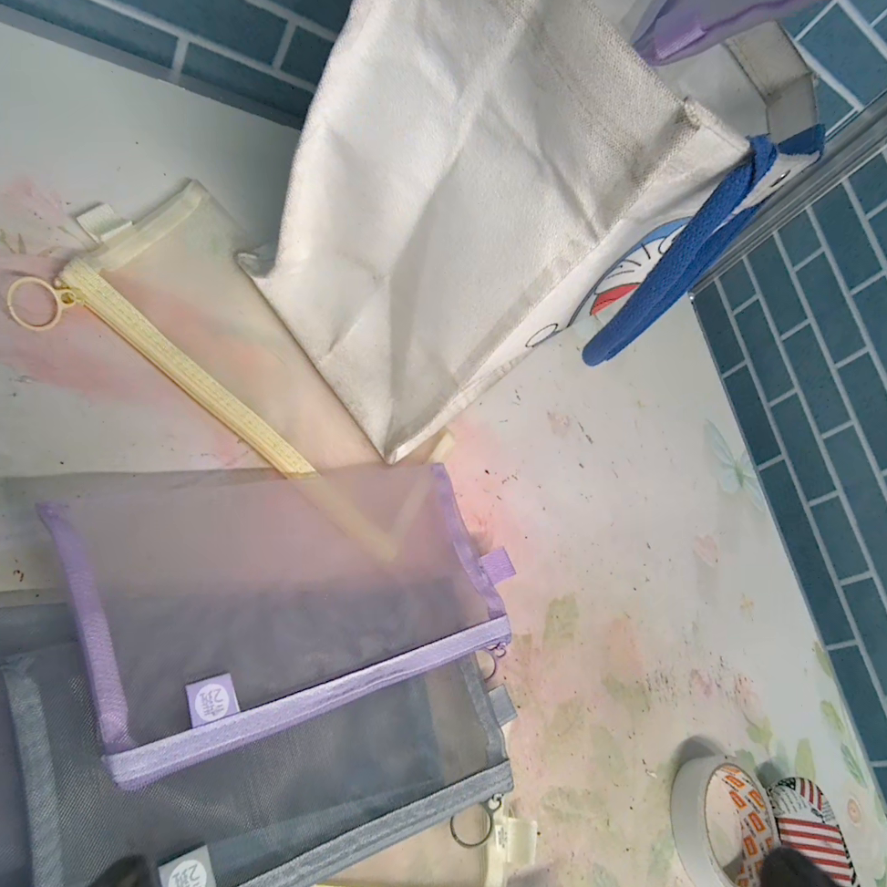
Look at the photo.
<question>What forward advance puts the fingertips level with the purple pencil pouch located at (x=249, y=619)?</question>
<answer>19.8 centimeters</answer>
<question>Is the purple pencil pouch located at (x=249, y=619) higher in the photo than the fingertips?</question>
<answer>yes</answer>
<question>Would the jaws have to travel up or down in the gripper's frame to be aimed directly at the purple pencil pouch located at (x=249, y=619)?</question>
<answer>down</answer>
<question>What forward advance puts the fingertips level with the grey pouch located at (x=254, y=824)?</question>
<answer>13.3 centimeters</answer>
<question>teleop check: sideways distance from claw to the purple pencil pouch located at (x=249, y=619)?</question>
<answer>left 10.8 centimeters</answer>
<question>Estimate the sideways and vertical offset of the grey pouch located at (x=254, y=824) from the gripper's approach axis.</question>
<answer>left 9.5 centimeters; down 16.4 centimeters</answer>
